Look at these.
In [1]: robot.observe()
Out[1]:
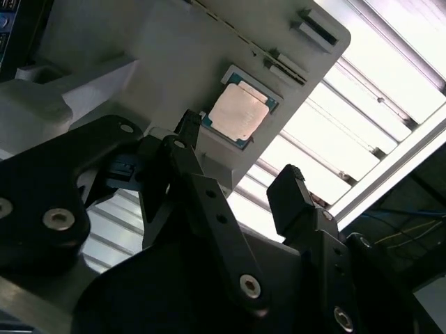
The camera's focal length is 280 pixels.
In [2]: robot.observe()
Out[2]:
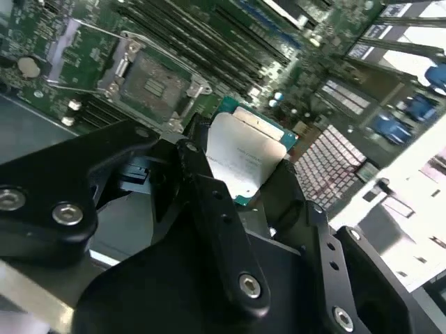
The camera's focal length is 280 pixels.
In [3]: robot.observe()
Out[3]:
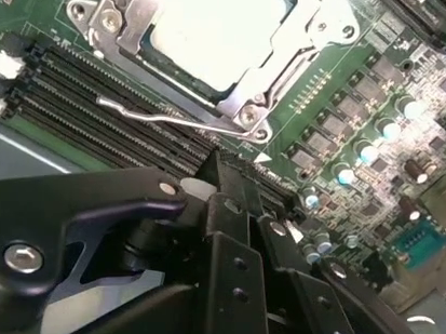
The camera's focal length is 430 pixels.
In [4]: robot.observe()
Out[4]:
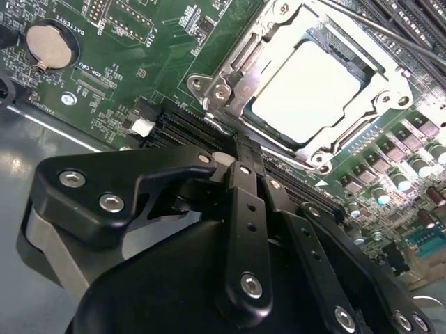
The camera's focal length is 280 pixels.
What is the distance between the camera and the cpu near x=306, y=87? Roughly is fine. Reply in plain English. Around 14 cm.
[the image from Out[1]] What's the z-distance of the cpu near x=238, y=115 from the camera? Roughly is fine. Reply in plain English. Maybe 24 cm.
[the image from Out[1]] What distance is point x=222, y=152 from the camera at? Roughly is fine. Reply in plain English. Close to 28 cm.
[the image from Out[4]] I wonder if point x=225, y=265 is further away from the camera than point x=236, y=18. Nope
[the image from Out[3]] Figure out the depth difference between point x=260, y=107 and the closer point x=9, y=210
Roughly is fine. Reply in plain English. By about 12 cm.
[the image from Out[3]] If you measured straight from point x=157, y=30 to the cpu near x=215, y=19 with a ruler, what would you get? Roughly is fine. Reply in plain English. roughly 2 cm
